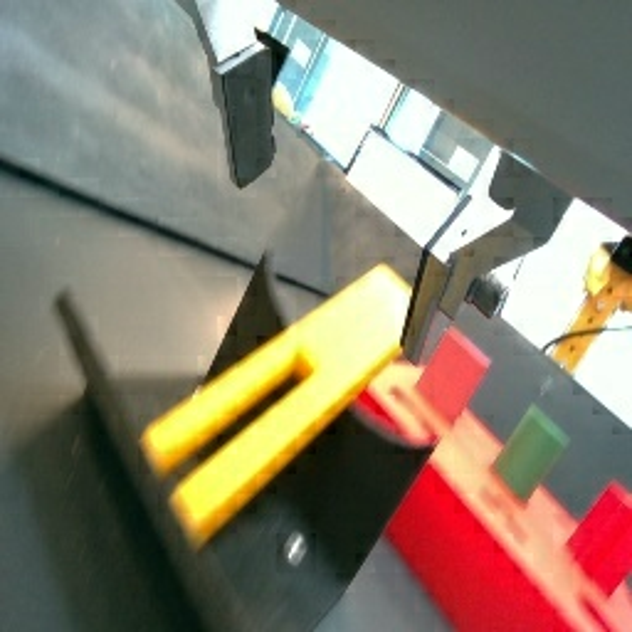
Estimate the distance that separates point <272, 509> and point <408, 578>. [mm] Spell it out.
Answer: one hundred two millimetres
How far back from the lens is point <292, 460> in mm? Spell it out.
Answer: two hundred one millimetres
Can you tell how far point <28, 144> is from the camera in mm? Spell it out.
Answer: two hundred seventy-two millimetres
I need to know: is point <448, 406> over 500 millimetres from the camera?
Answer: nope
